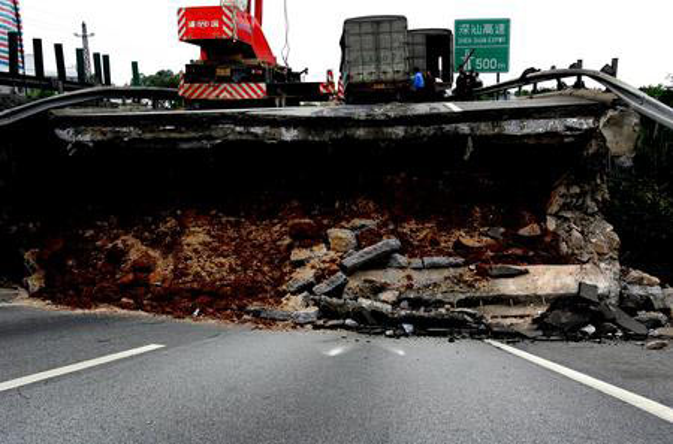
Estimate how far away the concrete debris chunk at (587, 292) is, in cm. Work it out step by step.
Opposite edges: (577, 293), (599, 293)
Real size ≈ 27.5 cm
Size in the image = 599 - 577 = 22 px
Focal length ≈ 520 px
Depth = focal length * real size / size in the image = 520 * 27.5 / 22 = 650.0 cm
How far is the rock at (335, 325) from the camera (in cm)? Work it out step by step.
Opposite edges: (324, 324), (344, 324)
Real size ≈ 23.3 cm
Size in the image = 344 - 324 = 20 px
Depth = focal length * real size / size in the image = 520 * 23.3 / 20 = 605.8 cm
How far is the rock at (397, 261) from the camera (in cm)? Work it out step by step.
Opposite edges: (388, 260), (409, 260)
Real size ≈ 30.0 cm
Size in the image = 409 - 388 = 21 px
Depth = focal length * real size / size in the image = 520 * 30.0 / 21 = 742.9 cm
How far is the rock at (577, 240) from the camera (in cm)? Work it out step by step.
Opposite edges: (574, 229), (574, 249)
Real size ≈ 30.5 cm
Size in the image = 249 - 229 = 20 px
Depth = focal length * real size / size in the image = 520 * 30.5 / 20 = 793.0 cm
